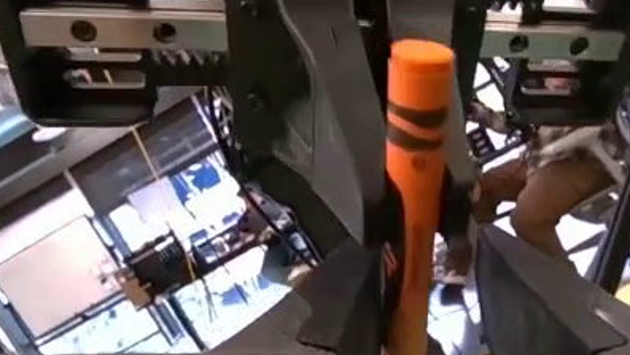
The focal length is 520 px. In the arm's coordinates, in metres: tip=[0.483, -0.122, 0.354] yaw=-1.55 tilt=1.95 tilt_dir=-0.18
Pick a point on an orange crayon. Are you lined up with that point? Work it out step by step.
Orange crayon: pixel (420, 69)
Where the gripper would land if lowered straight down: (429, 250)
Gap right in the picture ≈ 0.011 m
Gap up in the picture ≈ -0.026 m (measured in the arm's xy plane; from this camera angle, the point appears above the landing spot)
Picture right, in the arm's axes = (cos(yaw), sin(yaw)) = (cos(-1.55), sin(-1.55)) = (0.021, -1.000)
Picture up, in the arm's axes = (-sin(yaw), cos(yaw)) = (1.000, 0.021)
Move = gap right × picture right + gap up × picture up = 0.011 × (0.021, -1.000) + (-0.026) × (1.000, 0.021) = (-0.026, -0.012) m
New position = tip + move = (0.483, -0.122) + (-0.026, -0.012) = (0.457, -0.134) m
Distance to move = √((-0.026)² + (-0.012)²) = 0.029 m
Lined up (within 0.02 m)? 0.029 ≥ 0.02, so no
